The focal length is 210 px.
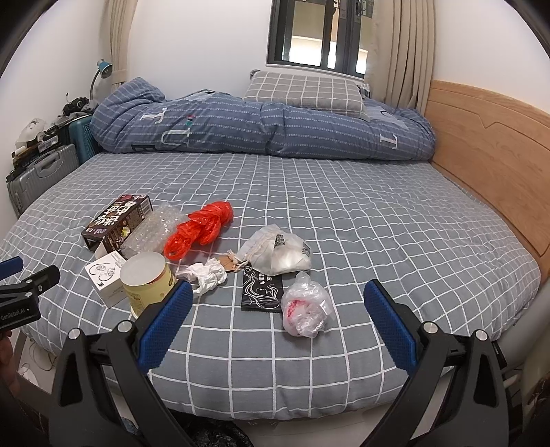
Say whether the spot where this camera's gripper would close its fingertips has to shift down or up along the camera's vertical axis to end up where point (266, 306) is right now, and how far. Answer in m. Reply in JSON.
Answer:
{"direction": "down", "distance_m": 0.070}

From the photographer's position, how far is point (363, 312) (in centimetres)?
26.6

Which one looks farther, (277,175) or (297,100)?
(297,100)

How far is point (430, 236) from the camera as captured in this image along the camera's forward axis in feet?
1.385

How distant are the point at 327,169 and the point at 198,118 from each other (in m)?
0.566

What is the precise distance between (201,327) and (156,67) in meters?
1.473

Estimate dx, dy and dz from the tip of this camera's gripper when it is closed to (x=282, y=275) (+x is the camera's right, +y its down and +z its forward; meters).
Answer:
(0.003, 0.042, 0.187)

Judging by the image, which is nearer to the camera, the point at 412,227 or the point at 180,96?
the point at 412,227

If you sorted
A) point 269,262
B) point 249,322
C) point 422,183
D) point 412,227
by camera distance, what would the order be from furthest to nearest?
point 422,183 → point 412,227 → point 269,262 → point 249,322

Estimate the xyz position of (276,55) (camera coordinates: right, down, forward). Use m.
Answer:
(-0.021, -1.072, 1.032)

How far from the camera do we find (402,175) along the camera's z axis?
2.735 ft

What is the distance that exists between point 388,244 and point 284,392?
1.131 feet

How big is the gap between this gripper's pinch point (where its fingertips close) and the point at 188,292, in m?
0.057

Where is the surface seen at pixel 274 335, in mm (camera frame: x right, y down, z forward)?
(-6, 132, 228)

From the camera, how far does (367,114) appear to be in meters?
0.844

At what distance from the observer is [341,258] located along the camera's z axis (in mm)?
361

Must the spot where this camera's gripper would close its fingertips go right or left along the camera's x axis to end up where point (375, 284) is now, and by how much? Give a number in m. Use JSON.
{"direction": "right", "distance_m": 0.049}

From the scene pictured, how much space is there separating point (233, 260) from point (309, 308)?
6.20 inches

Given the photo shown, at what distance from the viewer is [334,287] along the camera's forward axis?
0.996 feet

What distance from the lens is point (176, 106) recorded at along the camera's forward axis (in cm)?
75.7

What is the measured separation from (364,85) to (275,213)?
118.3 centimetres

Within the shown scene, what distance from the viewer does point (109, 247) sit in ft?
0.887

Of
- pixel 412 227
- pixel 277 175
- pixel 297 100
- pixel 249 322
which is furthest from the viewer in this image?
pixel 297 100

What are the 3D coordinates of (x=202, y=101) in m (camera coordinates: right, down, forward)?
(-0.335, -0.532, 0.767)

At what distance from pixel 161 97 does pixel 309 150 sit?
93.9 centimetres

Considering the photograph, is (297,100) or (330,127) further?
(297,100)

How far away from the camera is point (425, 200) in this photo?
618 mm
